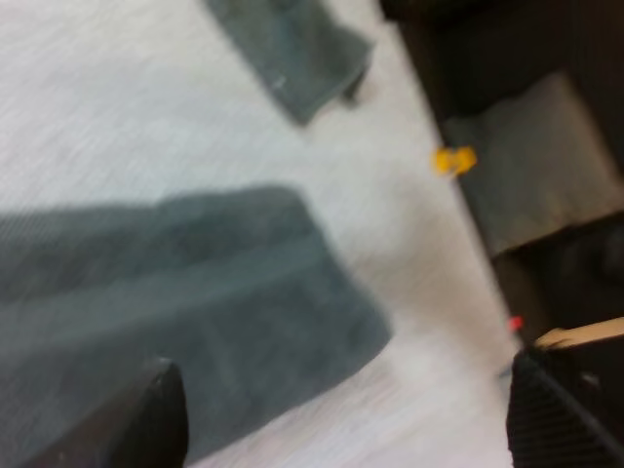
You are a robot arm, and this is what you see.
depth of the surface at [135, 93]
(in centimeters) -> The estimated depth of the surface at [135, 93] from the camera is 38.3 cm.
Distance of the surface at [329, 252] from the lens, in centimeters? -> The estimated depth of the surface at [329, 252] from the camera is 47.6 cm.
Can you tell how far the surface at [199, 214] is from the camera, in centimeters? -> Seen from the camera, the surface at [199, 214] lies at a depth of 38.7 cm.
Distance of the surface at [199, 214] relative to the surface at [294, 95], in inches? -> The surface at [294, 95] and the surface at [199, 214] are 6.6 in apart.
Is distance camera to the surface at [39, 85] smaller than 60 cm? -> Yes.
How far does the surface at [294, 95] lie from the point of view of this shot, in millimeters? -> The camera sees the surface at [294, 95] at a depth of 502 mm.
